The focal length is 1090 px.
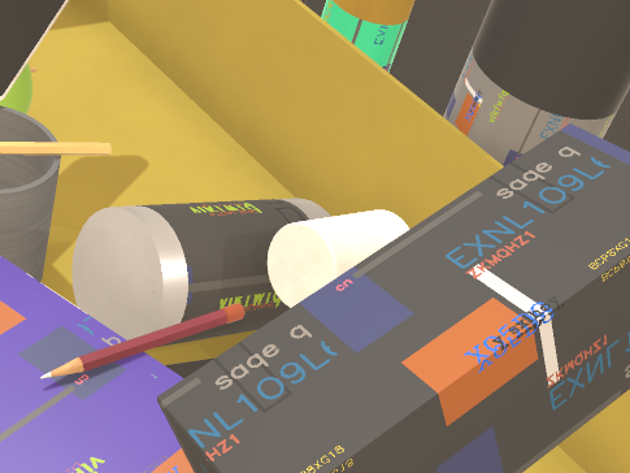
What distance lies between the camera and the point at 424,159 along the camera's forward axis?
0.62 metres

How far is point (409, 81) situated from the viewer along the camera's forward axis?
44.46 inches

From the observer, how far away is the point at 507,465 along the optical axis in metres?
0.38

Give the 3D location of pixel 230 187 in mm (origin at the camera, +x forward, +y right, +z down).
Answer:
(703, -54, -31)

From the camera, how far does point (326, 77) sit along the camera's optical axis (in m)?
0.66

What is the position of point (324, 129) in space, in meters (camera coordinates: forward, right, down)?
(0.678, 0.006, -0.067)

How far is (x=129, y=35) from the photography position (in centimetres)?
80.6

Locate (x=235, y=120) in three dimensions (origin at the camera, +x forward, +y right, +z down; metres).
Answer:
(0.740, -0.054, -0.079)

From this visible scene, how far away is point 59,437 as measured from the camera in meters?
0.43

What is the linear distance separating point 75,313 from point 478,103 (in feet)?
0.81

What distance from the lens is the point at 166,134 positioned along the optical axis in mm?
729

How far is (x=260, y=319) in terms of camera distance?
0.56 meters

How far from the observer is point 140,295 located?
1.656 feet
